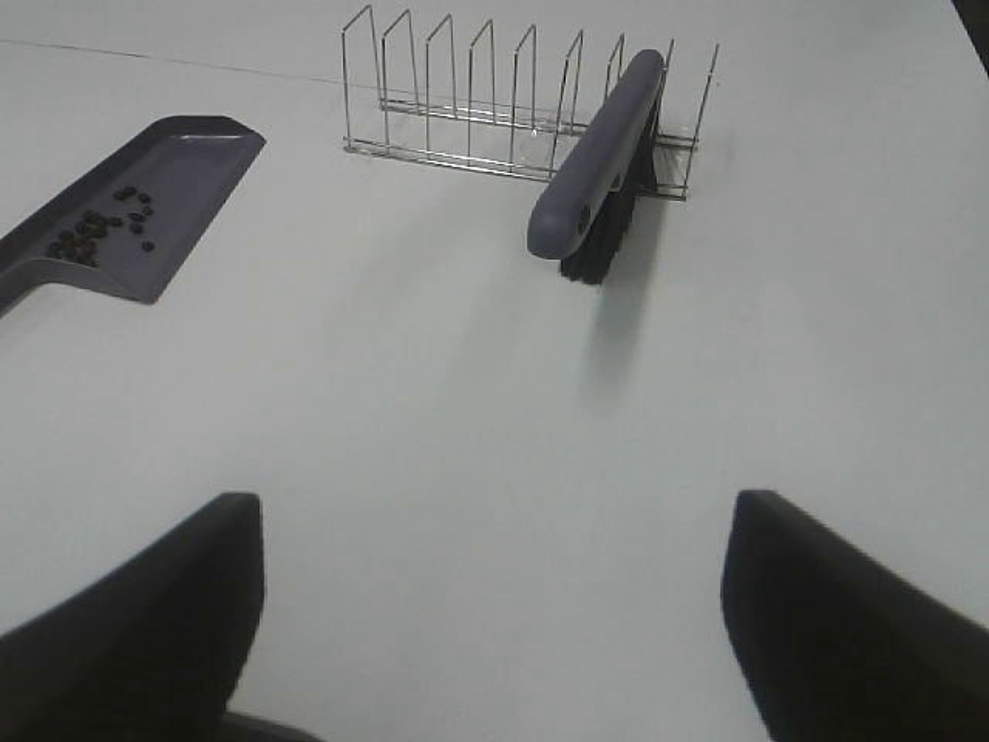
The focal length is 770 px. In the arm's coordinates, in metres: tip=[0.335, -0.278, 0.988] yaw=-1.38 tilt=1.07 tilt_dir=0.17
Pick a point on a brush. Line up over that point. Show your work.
Brush: pixel (581, 215)
Where the gripper would land: below the image
Error right in the image ≈ 0.058 m
Error up in the image ≈ 0.261 m
Image right, in the arm's axes = (cos(yaw), sin(yaw)) = (cos(-1.38), sin(-1.38)) = (0.190, -0.982)
Image up, in the arm's axes = (-sin(yaw), cos(yaw)) = (0.982, 0.190)
Move = error right × image right + error up × image up = 0.058 × (0.190, -0.982) + 0.261 × (0.982, 0.190) = (0.267, -0.007) m
New position = tip + move = (0.335, -0.278) + (0.267, -0.007) = (0.602, -0.285) m
Length of the move = √(0.267² + (-0.007)²) = 0.267 m
Lined up before moving (within 0.02 m)? 0.267 ≥ 0.02, so no
